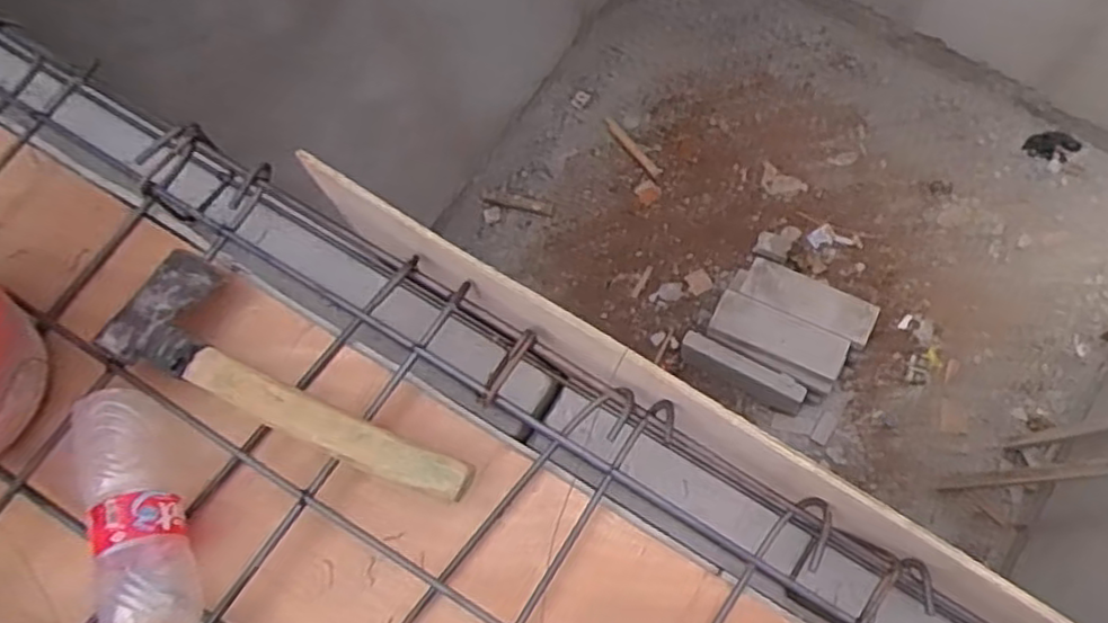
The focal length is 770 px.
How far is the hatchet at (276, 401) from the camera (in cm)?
61.0
